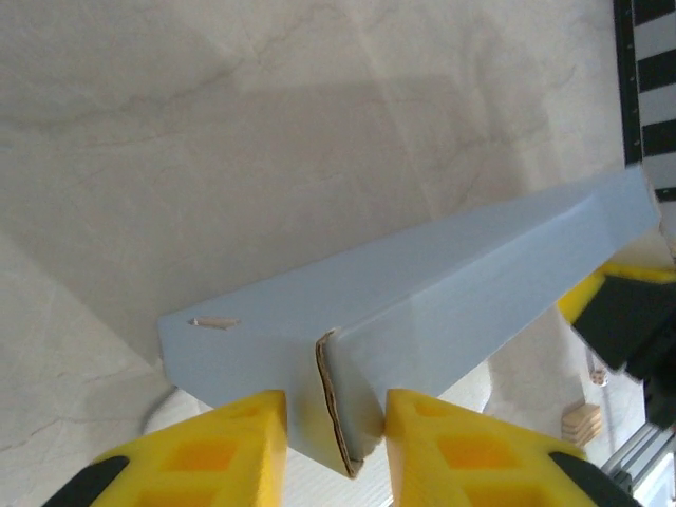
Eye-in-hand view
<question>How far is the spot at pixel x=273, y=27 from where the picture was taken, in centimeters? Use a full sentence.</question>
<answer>Measured from the camera, the spot at pixel x=273, y=27 is 22.4 centimeters away.</answer>
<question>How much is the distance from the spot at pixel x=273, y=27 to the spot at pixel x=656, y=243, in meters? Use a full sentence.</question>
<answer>In the real scene, the spot at pixel x=273, y=27 and the spot at pixel x=656, y=243 are separated by 0.242 meters, point to point.</answer>
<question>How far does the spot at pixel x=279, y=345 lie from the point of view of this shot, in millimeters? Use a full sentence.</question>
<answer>Relative to the camera, the spot at pixel x=279, y=345 sits at a depth of 98 millimeters.</answer>
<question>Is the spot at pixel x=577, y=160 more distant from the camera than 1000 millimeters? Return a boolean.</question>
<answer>false</answer>
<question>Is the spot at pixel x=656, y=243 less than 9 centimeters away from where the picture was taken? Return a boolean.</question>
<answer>false</answer>
